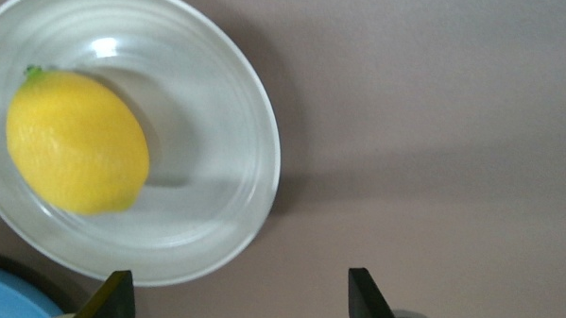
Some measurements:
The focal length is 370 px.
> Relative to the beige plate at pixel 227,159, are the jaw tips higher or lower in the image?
lower
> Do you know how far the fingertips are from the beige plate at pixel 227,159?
roughly 8.9 cm
